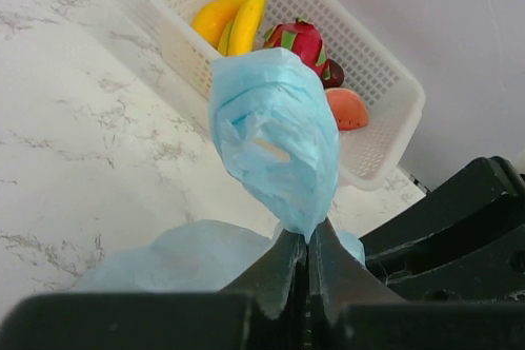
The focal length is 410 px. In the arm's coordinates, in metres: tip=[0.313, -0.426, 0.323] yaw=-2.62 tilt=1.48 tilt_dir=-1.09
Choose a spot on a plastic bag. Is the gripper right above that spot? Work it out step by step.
Plastic bag: at (275, 131)
Where the gripper would land: (307, 221)
Offset right in the picture ≈ -0.027 m
Offset up in the picture ≈ 0.011 m
Picture right, in the arm's axes = (cos(yaw), sin(yaw)) = (cos(-2.62), sin(-2.62)) = (-0.867, -0.498)
Picture up, in the arm's axes = (-sin(yaw), cos(yaw)) = (0.498, -0.867)
Move = offset right × picture right + offset up × picture up = -0.027 × (-0.867, -0.498) + 0.011 × (0.498, -0.867) = (0.029, 0.004) m
Target = tip + move = (0.313, -0.426) + (0.029, 0.004) = (0.342, -0.422) m
Distance to move = √(0.029² + 0.004²) = 0.029 m
Lined up (within 0.02 m)? 0.029 ≥ 0.02, so no
